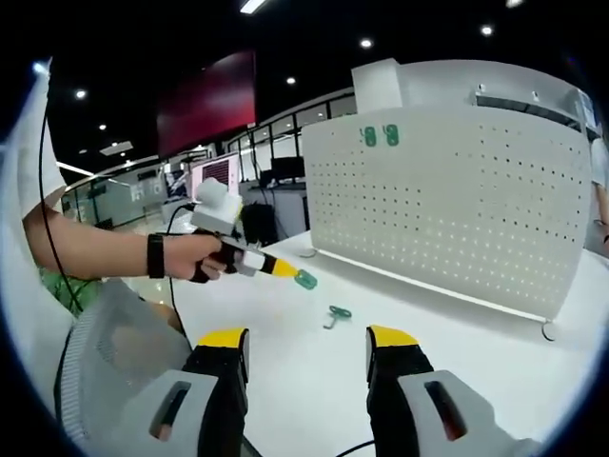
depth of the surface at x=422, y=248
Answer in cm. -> Around 36.5 cm.
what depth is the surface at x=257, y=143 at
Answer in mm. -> It's about 5301 mm away.
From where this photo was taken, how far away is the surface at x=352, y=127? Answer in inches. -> Roughly 15.5 in.
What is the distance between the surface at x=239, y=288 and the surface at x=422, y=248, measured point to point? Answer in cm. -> Just about 42.2 cm.
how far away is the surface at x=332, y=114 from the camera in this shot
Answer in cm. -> About 359.9 cm.
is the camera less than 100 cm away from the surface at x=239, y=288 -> Yes.
